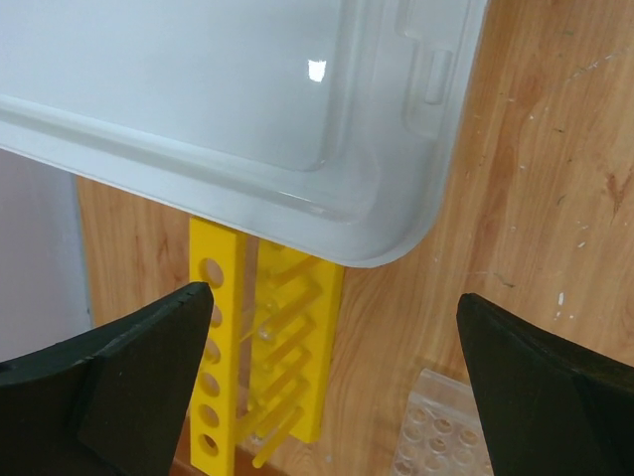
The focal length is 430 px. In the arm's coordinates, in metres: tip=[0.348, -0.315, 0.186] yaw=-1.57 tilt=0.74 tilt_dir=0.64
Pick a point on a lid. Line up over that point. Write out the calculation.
Lid: pixel (263, 112)
Going straight down, the gripper lands at: (456, 207)
Gap right in the image ≈ -0.034 m
Gap up in the image ≈ 0.060 m
Image right, in the arm's axes = (cos(yaw), sin(yaw)) = (cos(-1.57), sin(-1.57)) = (0.001, -1.000)
Image up, in the arm's axes = (-sin(yaw), cos(yaw)) = (1.000, 0.001)
Move = gap right * image right + gap up * image up = -0.034 * (0.001, -1.000) + 0.060 * (1.000, 0.001) = (0.060, 0.034) m
Target = tip + move = (0.348, -0.315) + (0.060, 0.034) = (0.408, -0.281) m
Length of the move = sqrt(0.060^2 + 0.034^2) = 0.069 m
Lined up before moving (within 0.02 m)? 0.069 >= 0.02, so no
